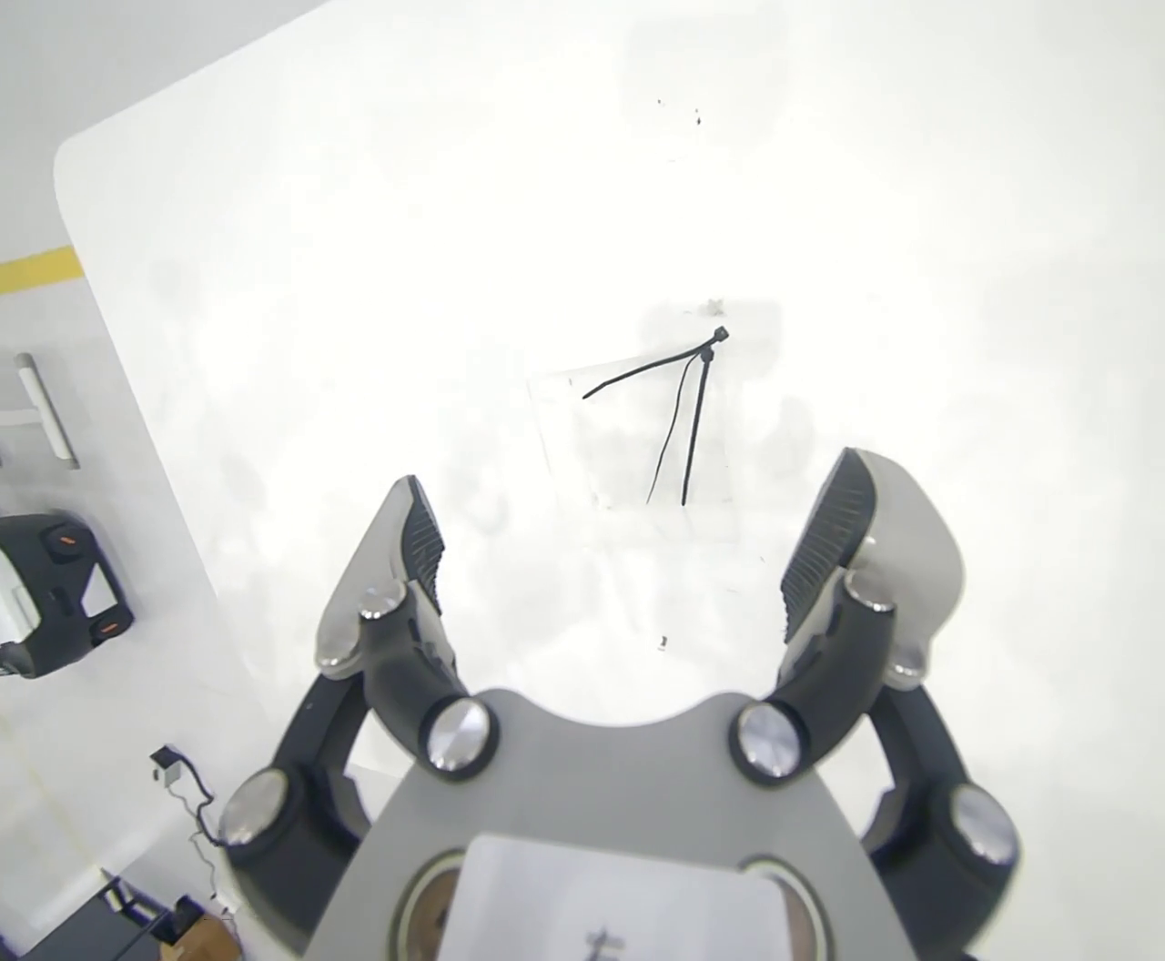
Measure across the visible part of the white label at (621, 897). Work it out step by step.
Physical span ≈ 3.6 cm
Endpoints: (454, 897), (782, 897)
Span in the image = 782 − 454 = 328 px
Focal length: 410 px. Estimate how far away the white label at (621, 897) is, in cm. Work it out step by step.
Depth = focal length × physical span / span in the image = 410 × 3.6 / 328 = 4.5 cm
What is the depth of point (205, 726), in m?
2.102
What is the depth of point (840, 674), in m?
0.065
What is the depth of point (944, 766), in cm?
6.5
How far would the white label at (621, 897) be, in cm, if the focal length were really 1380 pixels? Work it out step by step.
Depth = focal length × physical span / span in the image = 1380 × 3.6 / 328 = 15.1 cm
